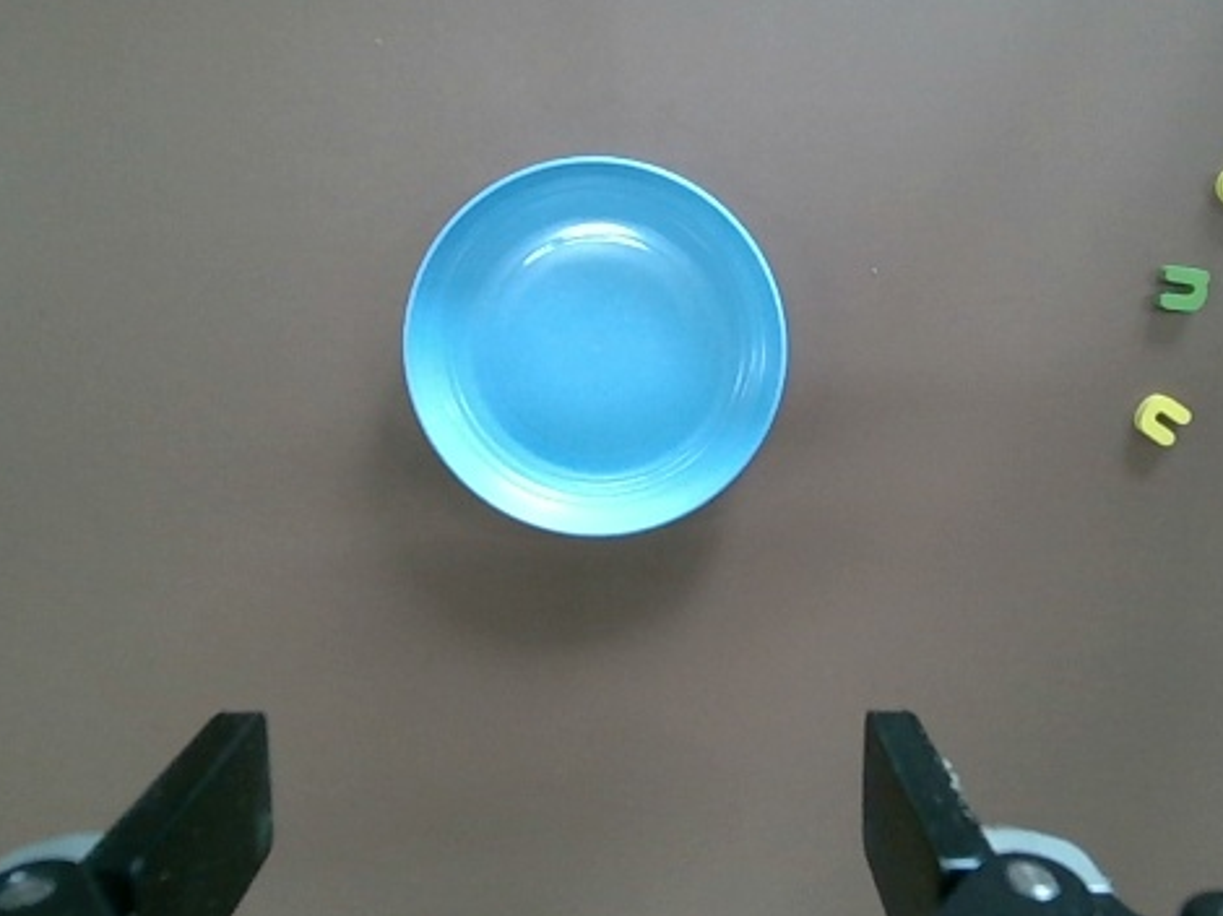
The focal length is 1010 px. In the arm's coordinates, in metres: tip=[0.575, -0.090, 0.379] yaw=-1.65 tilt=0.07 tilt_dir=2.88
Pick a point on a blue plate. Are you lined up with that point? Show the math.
Blue plate: pixel (591, 321)
Going straight down, the gripper lands at: (623, 357)
Offset right in the image ≈ -0.017 m
Offset up in the image ≈ 0.020 m
Image right, in the arm's axes = (cos(yaw), sin(yaw)) = (cos(-1.65), sin(-1.65)) = (-0.079, -0.997)
Image up, in the arm's axes = (-sin(yaw), cos(yaw)) = (0.997, -0.079)
Move = offset right * image right + offset up * image up = -0.017 * (-0.079, -0.997) + 0.020 * (0.997, -0.079) = (0.021, 0.015) m
New position = tip + move = (0.575, -0.090) + (0.021, 0.015) = (0.596, -0.075) m
Distance to move = sqrt(0.021^2 + 0.015^2) = 0.026 m
Lined up (within 0.02 m)? 0.026 >= 0.02, so no
